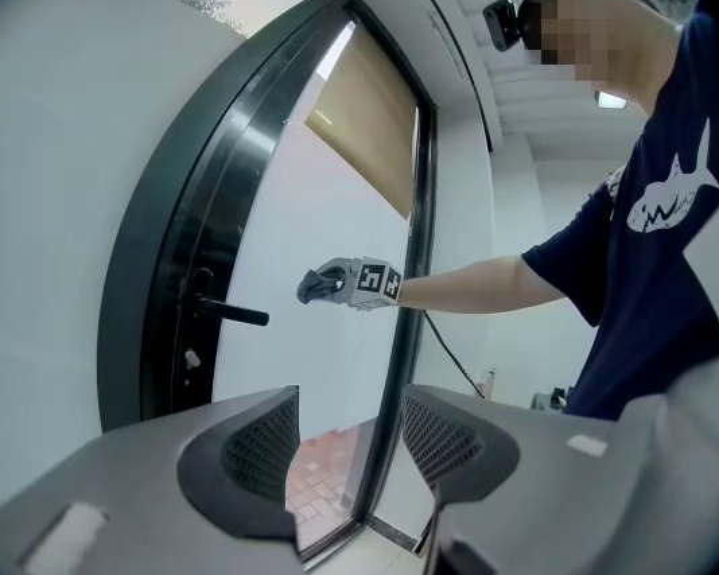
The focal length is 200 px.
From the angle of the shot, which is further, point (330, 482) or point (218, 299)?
point (330, 482)

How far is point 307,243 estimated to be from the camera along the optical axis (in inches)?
18.56

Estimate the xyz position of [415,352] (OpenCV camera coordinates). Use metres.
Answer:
(0.252, 0.288, 0.873)

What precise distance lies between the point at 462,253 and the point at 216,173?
3.074 feet

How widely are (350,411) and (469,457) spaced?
0.68m

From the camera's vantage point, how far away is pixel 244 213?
331 mm

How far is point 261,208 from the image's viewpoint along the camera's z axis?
14.77 inches

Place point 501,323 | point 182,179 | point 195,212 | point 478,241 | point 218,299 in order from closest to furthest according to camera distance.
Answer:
point 182,179, point 195,212, point 218,299, point 478,241, point 501,323

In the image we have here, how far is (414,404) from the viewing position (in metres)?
0.08

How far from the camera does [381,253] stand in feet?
2.35

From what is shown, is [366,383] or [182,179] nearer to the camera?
[182,179]

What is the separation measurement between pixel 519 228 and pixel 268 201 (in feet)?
5.07

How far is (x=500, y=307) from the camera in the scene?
0.35 m

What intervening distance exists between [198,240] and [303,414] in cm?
47.1

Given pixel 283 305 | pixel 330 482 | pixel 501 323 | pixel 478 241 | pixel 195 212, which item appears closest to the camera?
pixel 195 212

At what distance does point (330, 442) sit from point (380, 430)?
0.920 ft

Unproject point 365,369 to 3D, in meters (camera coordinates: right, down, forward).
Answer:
(0.023, 0.287, 0.678)

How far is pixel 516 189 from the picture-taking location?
1.24 m

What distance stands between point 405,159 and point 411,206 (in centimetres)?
21.5

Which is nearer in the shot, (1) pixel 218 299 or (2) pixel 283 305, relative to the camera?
(1) pixel 218 299

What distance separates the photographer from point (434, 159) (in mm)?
1019

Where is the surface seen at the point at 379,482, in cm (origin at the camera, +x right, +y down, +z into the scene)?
(11.0, 94.9, 75.2)

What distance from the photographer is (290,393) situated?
8.0cm
